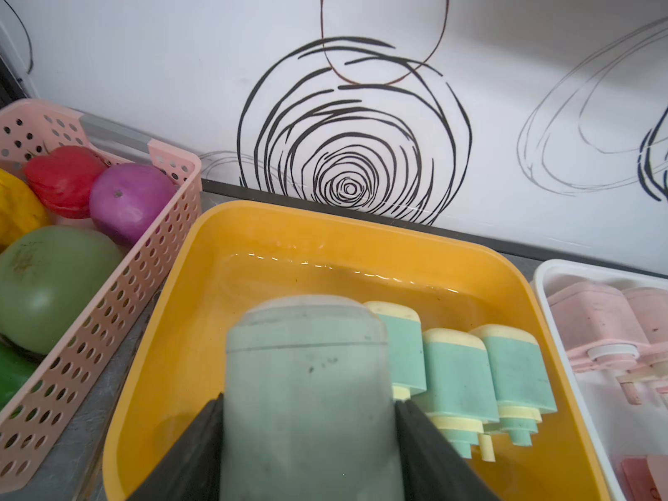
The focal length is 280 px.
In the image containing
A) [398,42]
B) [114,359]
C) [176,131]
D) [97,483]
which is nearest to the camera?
[97,483]

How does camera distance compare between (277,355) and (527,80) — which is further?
(527,80)

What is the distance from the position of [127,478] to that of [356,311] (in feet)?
0.618

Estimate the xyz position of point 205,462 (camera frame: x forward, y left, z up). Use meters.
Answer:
(0.072, 0.035, -0.053)

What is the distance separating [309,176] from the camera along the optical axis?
1.332ft

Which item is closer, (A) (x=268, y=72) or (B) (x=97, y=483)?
(B) (x=97, y=483)

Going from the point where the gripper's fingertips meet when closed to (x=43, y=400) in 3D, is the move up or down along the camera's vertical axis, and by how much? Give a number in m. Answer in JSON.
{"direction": "down", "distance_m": 0.045}

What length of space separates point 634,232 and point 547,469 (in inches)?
15.54

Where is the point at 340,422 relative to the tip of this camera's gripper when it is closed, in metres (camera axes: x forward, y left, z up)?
(-0.022, -0.010, 0.010)

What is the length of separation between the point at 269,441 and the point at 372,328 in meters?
0.040

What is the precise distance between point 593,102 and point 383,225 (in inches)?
10.16

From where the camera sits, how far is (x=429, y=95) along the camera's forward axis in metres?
0.327

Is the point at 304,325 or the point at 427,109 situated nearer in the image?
the point at 304,325

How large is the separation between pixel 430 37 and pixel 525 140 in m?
0.172

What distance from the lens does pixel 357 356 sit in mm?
79

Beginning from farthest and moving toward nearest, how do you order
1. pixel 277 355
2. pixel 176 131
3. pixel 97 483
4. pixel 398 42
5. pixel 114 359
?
pixel 176 131 > pixel 398 42 > pixel 114 359 > pixel 97 483 > pixel 277 355

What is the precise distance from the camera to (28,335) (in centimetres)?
18.4

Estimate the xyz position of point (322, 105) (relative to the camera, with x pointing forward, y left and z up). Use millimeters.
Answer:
(335, 16, 161)

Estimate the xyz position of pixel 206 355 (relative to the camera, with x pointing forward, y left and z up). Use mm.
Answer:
(259, 125, -95)

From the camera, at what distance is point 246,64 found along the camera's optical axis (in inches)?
11.94

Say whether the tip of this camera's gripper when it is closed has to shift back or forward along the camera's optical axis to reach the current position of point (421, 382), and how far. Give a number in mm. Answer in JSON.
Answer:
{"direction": "forward", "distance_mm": 123}

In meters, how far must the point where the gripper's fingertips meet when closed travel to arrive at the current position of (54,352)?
0.188

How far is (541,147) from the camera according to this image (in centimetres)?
37.0

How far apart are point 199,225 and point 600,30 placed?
1.342ft

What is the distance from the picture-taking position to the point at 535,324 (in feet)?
0.964

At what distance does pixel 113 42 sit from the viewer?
28.6 cm

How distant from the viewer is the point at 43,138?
29.5 cm
